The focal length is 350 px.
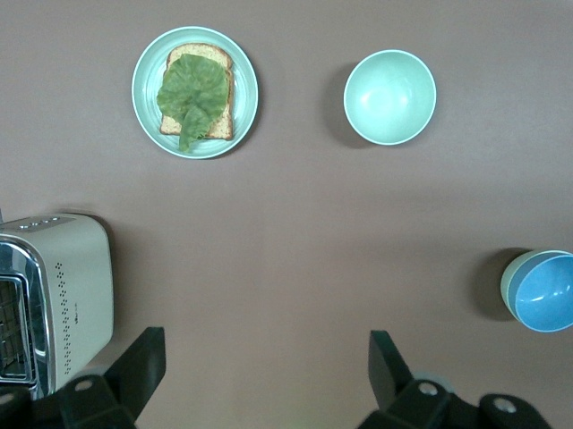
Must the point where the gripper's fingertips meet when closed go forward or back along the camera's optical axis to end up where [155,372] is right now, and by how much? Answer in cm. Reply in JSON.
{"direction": "back", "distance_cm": 2.3}

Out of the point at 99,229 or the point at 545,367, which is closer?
the point at 99,229

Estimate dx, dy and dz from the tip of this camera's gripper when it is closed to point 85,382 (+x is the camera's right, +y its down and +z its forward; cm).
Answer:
(-5.2, -1.2, -6.0)

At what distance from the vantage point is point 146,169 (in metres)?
0.585

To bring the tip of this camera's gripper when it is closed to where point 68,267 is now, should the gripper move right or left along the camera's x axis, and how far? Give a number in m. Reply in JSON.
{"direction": "left", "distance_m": 0.302}

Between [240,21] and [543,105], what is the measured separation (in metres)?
0.502

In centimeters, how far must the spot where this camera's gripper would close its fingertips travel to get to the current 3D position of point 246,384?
55.3

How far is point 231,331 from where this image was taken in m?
0.633

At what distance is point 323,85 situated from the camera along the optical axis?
1.820ft

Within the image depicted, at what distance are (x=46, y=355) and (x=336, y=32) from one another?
2.066 feet

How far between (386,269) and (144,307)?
440 mm

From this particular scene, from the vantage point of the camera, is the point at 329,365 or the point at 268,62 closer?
the point at 268,62

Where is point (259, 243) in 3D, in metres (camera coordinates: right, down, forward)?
(-0.052, 0.044, 0.603)

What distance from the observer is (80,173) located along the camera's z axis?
1.927ft

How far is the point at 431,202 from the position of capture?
1.918 feet

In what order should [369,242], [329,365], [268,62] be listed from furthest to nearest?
[329,365], [369,242], [268,62]

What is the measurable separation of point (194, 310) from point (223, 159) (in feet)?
0.909

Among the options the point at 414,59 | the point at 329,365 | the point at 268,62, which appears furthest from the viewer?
the point at 329,365

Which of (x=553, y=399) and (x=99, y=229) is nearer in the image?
(x=99, y=229)

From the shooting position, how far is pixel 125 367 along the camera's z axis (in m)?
0.116

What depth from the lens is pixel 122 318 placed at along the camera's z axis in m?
0.633

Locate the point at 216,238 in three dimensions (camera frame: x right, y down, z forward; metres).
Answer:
(-0.127, 0.034, 0.603)

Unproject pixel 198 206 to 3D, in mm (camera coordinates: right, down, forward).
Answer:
(-156, -21, 594)

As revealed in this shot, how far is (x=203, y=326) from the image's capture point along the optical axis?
0.633 metres

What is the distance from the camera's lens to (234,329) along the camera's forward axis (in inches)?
24.91

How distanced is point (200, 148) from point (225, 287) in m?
0.245

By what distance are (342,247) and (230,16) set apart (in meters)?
0.415
